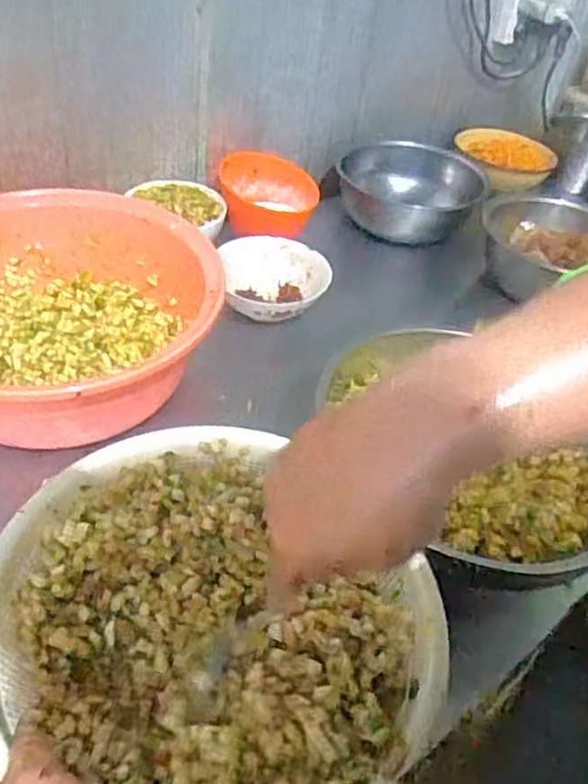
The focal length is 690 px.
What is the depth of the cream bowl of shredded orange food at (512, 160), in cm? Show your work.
Edges: (454, 137), (550, 175)
Physical size ≈ 17.5 cm
Size in pixels = √((550 − 454)² + (175 − 137)²) = 103 px
Depth = focal length × physical size / size in pixels = 690 × 17.5 / 103 = 117.2 cm
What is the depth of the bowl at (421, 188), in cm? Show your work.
Edges: (338, 191), (486, 191)
Physical size ≈ 22.2 cm
Size in pixels = 486 − 338 = 148 px
Depth = focal length × physical size / size in pixels = 690 × 22.2 / 148 = 103.5 cm
